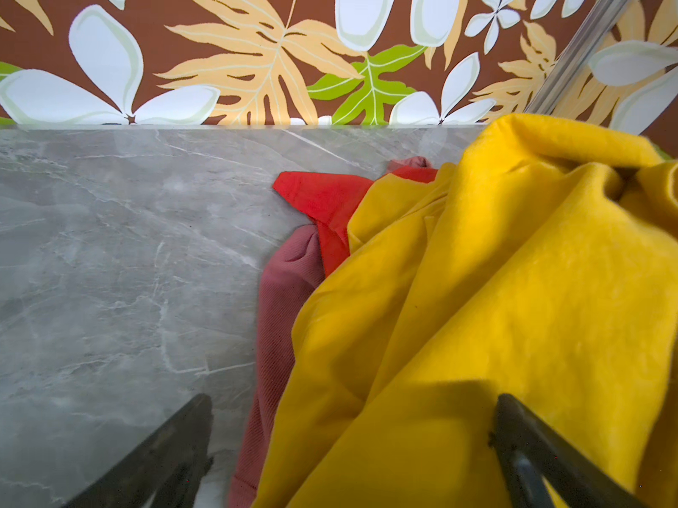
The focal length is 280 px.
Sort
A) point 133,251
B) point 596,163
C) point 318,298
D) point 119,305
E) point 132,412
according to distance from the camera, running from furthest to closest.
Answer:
point 133,251
point 119,305
point 132,412
point 318,298
point 596,163

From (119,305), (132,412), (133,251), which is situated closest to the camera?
(132,412)

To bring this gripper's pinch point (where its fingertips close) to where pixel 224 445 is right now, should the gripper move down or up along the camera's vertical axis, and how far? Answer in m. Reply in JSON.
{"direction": "down", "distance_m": 0.072}

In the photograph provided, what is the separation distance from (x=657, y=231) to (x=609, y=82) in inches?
23.22

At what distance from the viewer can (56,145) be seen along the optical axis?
32.5 centimetres

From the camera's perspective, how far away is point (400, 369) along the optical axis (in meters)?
0.123

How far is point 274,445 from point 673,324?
155 mm

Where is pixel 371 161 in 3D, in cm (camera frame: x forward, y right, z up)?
(41.1, 4.9, 12.5)

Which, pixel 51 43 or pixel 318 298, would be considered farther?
pixel 51 43

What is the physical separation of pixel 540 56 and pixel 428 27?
0.257 meters

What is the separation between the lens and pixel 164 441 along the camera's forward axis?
0.075 meters

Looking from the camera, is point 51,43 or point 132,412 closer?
point 132,412

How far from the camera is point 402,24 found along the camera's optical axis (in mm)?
394

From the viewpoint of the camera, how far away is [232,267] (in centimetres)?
27.7

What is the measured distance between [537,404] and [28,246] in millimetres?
371

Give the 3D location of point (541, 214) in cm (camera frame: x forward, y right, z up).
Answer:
(12.1, 9.0, 1.6)

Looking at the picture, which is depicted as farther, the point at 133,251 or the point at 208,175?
the point at 208,175

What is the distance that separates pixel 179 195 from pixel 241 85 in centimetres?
18.3

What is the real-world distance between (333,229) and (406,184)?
0.070m

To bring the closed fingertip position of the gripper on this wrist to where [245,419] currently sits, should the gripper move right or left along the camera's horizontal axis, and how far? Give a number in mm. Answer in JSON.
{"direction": "left", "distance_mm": 70}

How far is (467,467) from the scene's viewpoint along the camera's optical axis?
8.8cm

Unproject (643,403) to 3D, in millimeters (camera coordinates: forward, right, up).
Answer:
(80, 90, -41)

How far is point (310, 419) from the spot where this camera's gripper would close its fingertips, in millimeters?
48

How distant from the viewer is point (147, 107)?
38.6 centimetres

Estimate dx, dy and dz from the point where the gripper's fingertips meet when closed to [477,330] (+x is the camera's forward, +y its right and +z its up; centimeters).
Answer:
(0.2, 4.4, 2.5)

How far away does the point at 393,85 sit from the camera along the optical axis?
0.458 metres

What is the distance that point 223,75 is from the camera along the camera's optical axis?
38.1 centimetres
